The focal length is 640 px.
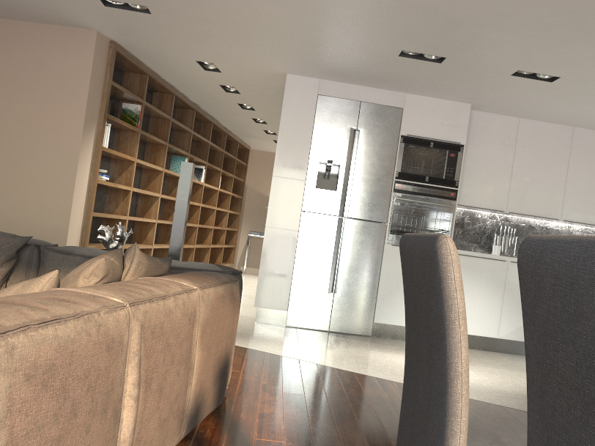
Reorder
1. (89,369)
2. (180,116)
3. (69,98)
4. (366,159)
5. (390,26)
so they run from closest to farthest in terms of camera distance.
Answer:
1. (89,369)
2. (390,26)
3. (69,98)
4. (366,159)
5. (180,116)

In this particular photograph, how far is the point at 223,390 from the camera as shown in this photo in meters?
3.18

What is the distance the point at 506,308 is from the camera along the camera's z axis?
6505 millimetres

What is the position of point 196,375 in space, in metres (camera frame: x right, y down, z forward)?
(-0.41, 0.62, 2.65)

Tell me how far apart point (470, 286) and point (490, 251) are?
79 cm

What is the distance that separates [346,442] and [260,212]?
10.3 metres

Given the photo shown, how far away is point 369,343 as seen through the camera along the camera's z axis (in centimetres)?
605

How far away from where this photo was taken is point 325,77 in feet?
21.0

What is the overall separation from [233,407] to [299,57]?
3495 mm

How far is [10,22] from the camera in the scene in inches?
240

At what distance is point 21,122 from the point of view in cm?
604

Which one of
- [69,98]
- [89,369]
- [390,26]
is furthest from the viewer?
[69,98]

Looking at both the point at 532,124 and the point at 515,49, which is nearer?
the point at 515,49

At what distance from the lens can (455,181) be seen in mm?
6516

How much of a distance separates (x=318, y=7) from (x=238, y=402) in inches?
106

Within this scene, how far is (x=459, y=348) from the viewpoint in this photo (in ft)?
3.41

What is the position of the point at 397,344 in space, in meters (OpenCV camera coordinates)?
(0.97, 1.18, 6.19)

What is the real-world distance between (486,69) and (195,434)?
3.86 m

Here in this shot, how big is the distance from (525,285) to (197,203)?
30.3 feet

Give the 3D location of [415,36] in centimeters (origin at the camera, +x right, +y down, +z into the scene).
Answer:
(88, -138, 474)

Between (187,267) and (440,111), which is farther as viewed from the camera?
(440,111)

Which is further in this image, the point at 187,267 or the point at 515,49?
the point at 515,49

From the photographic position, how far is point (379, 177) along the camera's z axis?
6486 millimetres
